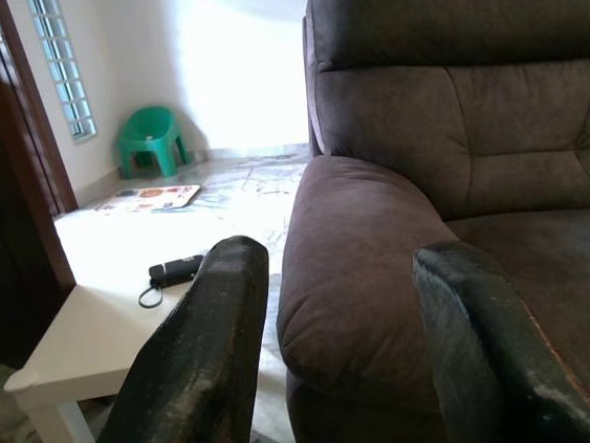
Operator: Estimate depth: point (343, 191).
Robot: About 69.1cm.
Operator: Need depth of point (400, 184) from the camera.
Robot: About 78.5cm.
Operator: Tell me if point (389, 336) is farther away than point (583, 182).
Robot: No.
Operator: Point (504, 224) is how far from the camera?
Robot: About 80.3cm.
Operator: Which is the more faraway one, point (291, 245) or point (480, 34)?
Robot: Point (480, 34).
Operator: Judging from the image, how far is point (504, 224) from point (400, 184)?
Robot: About 22.2cm.
Operator: Distance of point (389, 336) relative to point (583, 182)?
Robot: About 71.9cm.
